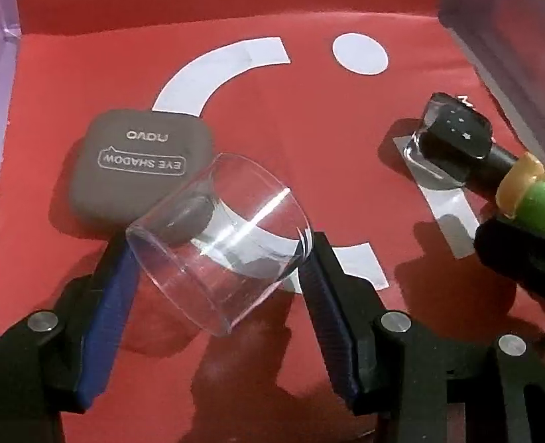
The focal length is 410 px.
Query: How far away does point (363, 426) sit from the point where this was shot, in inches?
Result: 4.7
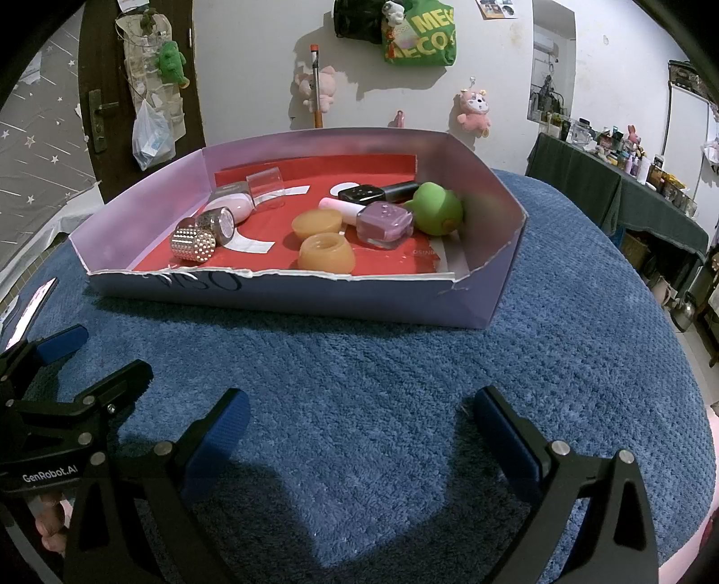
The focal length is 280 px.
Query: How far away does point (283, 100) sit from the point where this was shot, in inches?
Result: 41.1
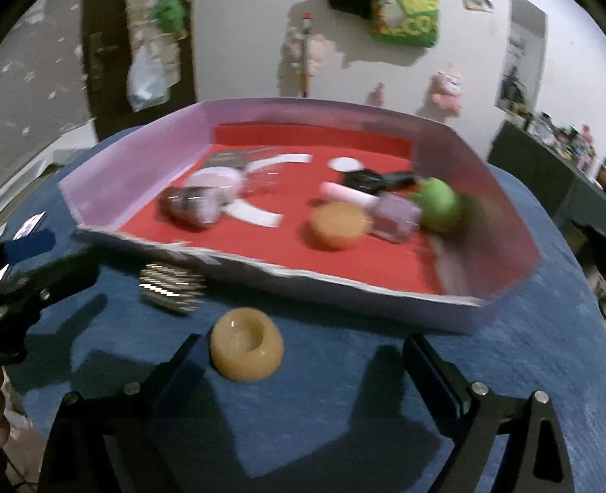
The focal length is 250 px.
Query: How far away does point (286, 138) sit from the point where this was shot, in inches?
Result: 11.5
